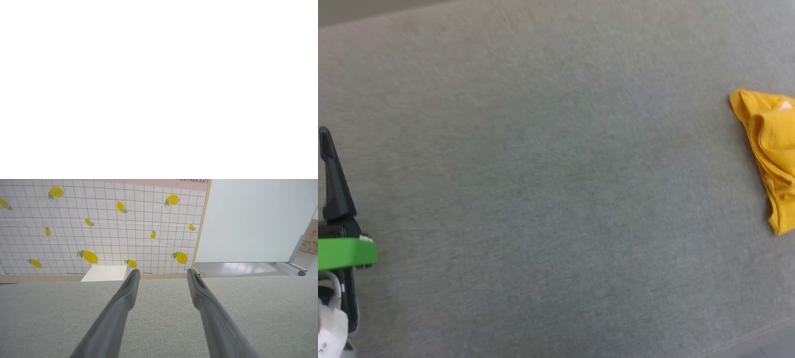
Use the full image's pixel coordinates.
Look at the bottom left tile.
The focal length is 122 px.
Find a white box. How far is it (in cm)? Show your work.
Pixel: (104, 273)
Edge pixels: (86, 273), (125, 272)
Size in the image = √((125 − 86)² + (273 − 272)²) = 39 px
Real size ≈ 22.9 cm
Distance from the camera = focal length × real size ÷ size in the image = 122 × 22.9 ÷ 39 = 71.6 cm
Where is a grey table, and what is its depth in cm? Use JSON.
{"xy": [50, 318], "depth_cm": 19.1}
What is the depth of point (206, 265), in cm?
112.1
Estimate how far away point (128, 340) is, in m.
0.17
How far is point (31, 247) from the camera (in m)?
0.68
